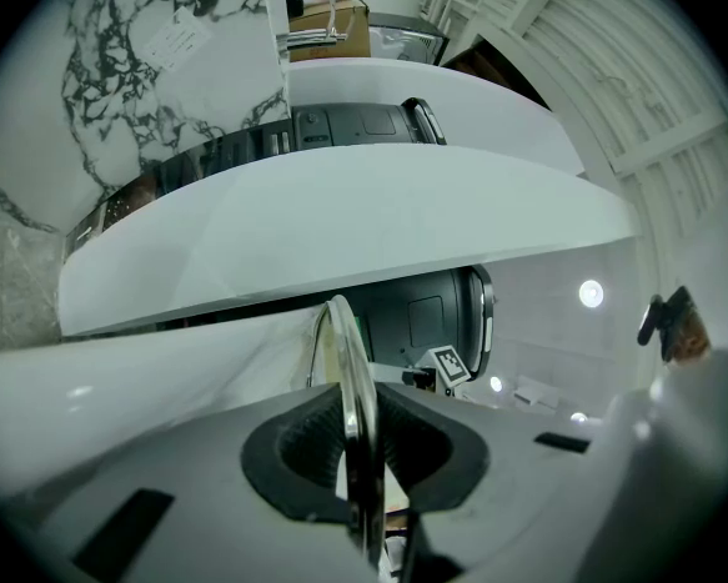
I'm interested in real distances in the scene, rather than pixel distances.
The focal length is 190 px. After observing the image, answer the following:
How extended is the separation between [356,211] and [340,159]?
0.097 metres

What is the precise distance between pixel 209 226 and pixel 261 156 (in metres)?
0.492

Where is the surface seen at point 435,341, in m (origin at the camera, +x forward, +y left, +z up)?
(0.606, -0.240, -0.169)

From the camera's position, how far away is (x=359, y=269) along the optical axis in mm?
253

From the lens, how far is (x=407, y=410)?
0.075 metres

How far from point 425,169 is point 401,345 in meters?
0.488

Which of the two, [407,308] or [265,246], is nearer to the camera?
[265,246]

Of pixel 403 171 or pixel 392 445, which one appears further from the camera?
pixel 403 171

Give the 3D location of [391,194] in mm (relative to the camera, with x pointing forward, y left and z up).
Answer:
(264, -42, 147)

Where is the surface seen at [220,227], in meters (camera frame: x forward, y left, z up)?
(0.228, 0.211, 0.094)

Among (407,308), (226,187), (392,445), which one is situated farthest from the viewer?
(407,308)

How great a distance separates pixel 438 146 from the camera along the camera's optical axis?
28.3 centimetres

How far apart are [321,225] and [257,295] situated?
13.1cm

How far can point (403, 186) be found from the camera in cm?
26.8

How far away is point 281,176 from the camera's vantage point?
24.4cm

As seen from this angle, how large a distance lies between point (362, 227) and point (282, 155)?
0.180m

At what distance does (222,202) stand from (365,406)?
32.3 centimetres

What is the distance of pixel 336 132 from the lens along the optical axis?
55.7 cm

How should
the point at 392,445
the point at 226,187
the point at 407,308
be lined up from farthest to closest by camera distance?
the point at 407,308 > the point at 226,187 > the point at 392,445

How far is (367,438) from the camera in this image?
0.086 meters

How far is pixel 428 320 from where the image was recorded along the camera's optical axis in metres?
0.590

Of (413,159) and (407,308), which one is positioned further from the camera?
(407,308)

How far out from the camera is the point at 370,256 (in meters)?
0.255
